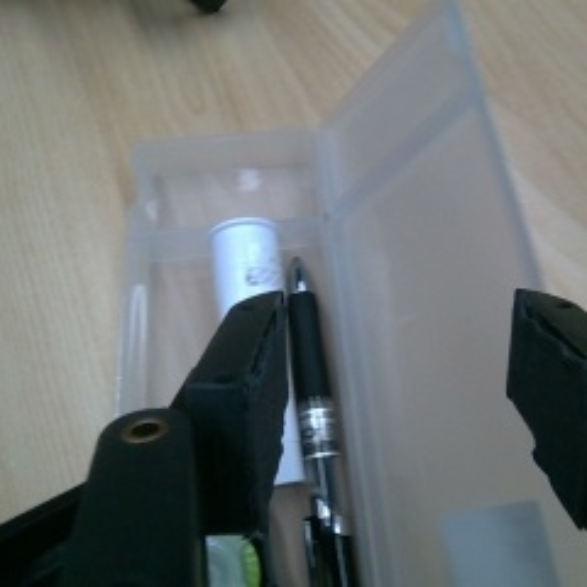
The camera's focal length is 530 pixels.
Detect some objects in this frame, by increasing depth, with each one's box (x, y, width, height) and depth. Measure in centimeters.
- black pen: [289, 257, 68, 330], 15.7 cm
- white cylindrical tube: [210, 218, 96, 266], 18.4 cm

